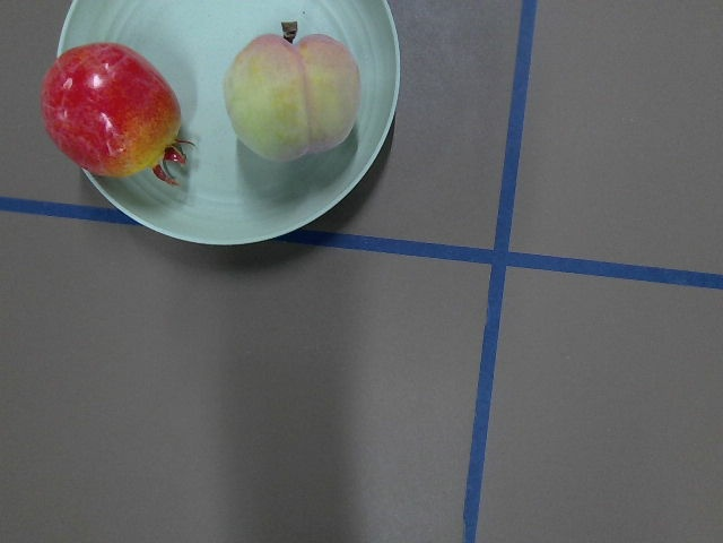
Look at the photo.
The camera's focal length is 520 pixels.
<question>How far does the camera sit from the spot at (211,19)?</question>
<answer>~36.5 centimetres</answer>
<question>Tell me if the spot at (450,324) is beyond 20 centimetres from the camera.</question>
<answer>Yep</answer>
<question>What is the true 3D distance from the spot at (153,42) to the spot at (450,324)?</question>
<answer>~28.7 centimetres</answer>
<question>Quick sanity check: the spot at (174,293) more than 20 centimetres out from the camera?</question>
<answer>Yep</answer>
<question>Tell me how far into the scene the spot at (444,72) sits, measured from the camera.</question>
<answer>~36.3 centimetres</answer>
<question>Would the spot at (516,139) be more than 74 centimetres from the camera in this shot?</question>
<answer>Nope</answer>
